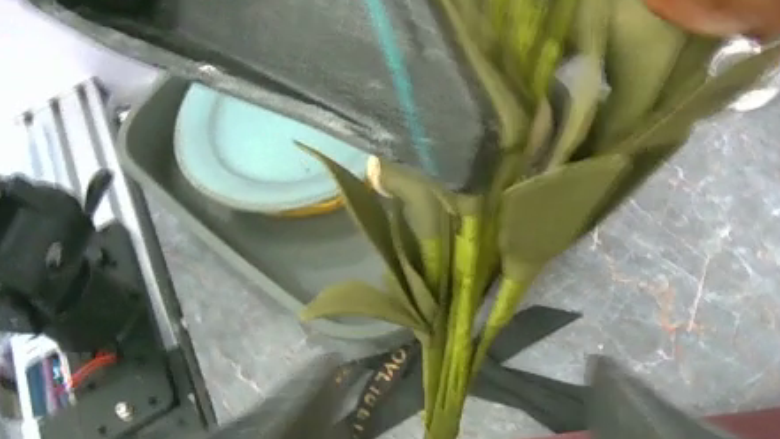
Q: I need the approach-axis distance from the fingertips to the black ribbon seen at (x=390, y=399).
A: roughly 6 in
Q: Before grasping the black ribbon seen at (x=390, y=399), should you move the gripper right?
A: nope
